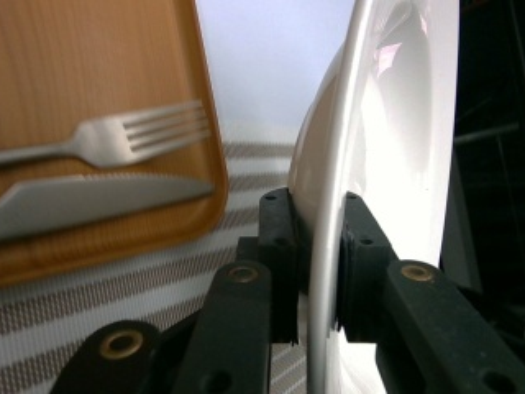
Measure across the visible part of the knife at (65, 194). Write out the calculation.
Physical span ≈ 2.1 cm
Endpoints: (62, 178), (72, 225)
Apparent span = √((72 - 62)² + (225 - 178)²) = 48 px
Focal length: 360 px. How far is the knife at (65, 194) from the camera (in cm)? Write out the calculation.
Depth = focal length · physical span / apparent span = 360 · 2.1 / 48 = 15.8 cm
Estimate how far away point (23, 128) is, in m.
0.149
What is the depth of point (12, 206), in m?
0.139
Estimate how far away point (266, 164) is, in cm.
26.1
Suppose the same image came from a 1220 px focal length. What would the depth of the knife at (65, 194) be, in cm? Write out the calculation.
Depth = focal length · physical span / apparent span = 1220 · 2.1 / 48 = 53.4 cm
